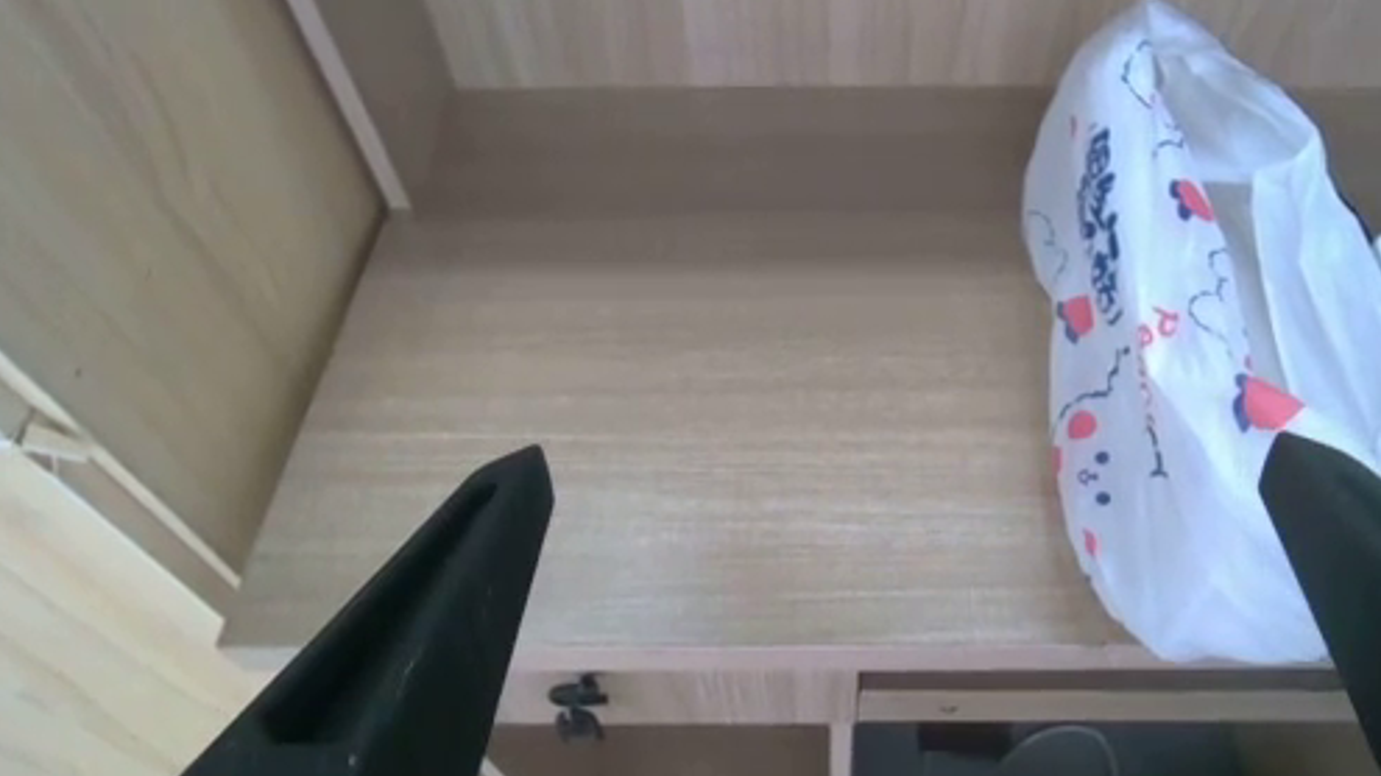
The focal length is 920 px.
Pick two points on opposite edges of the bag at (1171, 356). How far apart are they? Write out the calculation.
True size: about 15.4 cm
Edge pixels: (1052, 413), (1375, 260)
Size in pixels = sqrt((1375 - 1052)^2 + (413 - 260)^2) = 357 px
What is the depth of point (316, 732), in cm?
8.5
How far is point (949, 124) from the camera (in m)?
0.602
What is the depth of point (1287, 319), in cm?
41.3
